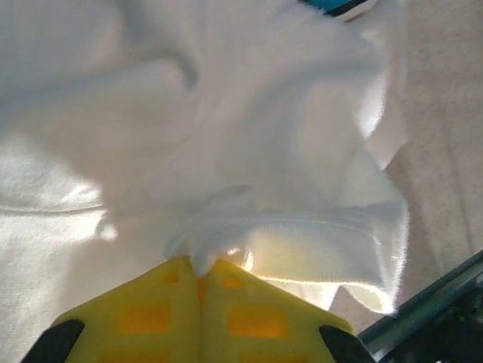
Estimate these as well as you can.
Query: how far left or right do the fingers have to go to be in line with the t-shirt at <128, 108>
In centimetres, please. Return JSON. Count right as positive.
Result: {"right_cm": -2.4}
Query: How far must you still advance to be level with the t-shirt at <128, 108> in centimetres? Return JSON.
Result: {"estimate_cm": 4.6}
